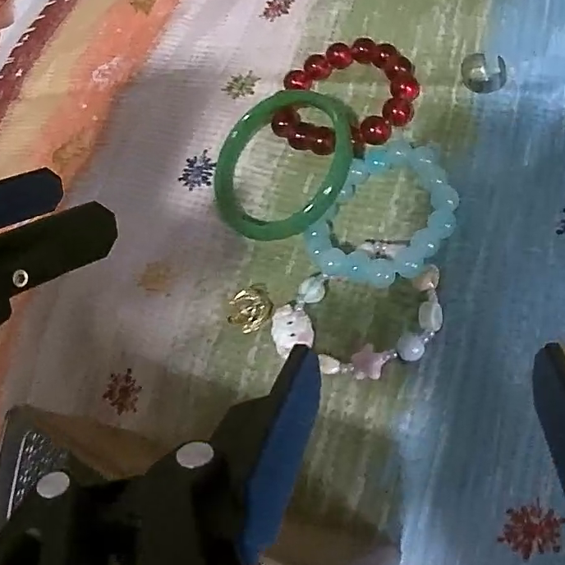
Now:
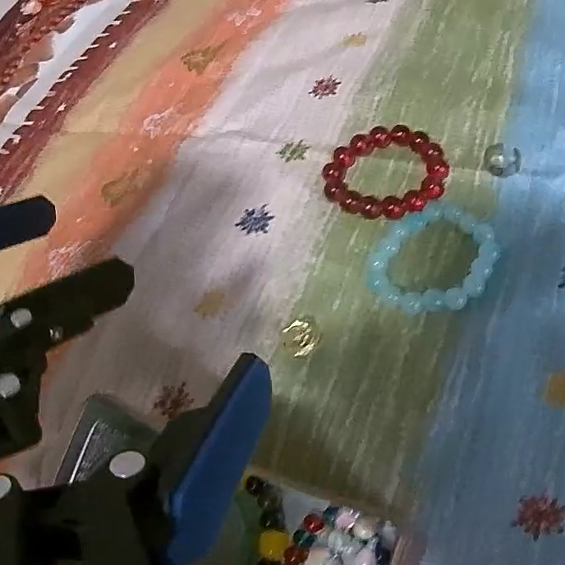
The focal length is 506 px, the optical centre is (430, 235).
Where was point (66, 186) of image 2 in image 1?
[20, 157]
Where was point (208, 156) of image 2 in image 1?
[152, 103]
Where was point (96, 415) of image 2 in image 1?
[25, 426]
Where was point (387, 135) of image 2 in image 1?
[346, 52]
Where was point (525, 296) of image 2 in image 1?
[515, 245]
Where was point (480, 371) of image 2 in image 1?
[458, 346]
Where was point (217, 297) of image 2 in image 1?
[160, 268]
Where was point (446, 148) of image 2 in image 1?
[416, 62]
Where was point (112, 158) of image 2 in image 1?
[61, 120]
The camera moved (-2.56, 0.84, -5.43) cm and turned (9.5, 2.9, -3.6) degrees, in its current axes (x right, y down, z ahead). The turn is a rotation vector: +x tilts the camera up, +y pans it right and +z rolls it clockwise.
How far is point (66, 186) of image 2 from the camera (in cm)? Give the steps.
Same point in image 1: (20, 157)
Lens distortion: too large to triangulate
Estimated depth ≈ 33.0 cm
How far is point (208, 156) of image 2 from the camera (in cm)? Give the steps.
Same point in image 1: (152, 103)
Lens distortion: too large to triangulate
Estimated depth ≈ 32.5 cm
